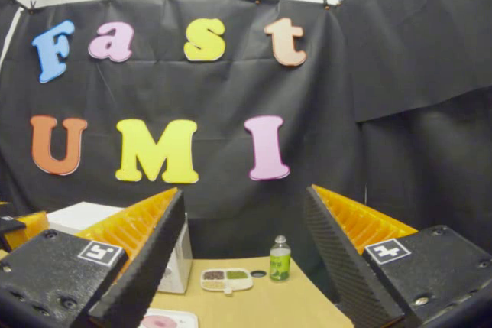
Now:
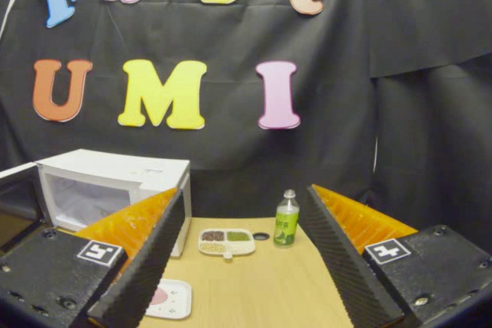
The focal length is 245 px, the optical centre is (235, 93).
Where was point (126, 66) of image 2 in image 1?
[119, 126]
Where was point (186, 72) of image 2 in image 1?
[177, 130]
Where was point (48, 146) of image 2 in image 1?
[51, 196]
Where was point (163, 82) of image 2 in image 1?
[156, 140]
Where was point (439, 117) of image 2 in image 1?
[422, 157]
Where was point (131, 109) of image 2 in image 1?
[127, 166]
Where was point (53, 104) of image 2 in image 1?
[52, 158]
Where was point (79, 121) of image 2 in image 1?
[79, 175]
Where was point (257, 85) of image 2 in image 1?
[246, 140]
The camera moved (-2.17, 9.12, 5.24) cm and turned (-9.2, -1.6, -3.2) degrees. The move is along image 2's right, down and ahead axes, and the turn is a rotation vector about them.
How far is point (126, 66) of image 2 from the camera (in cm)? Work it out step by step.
Same point in image 1: (119, 126)
Lens distortion: too large to triangulate
Estimated depth ≈ 91.0 cm
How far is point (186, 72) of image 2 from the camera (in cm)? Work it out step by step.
Same point in image 1: (177, 130)
Lens distortion: too large to triangulate
Estimated depth ≈ 92.6 cm
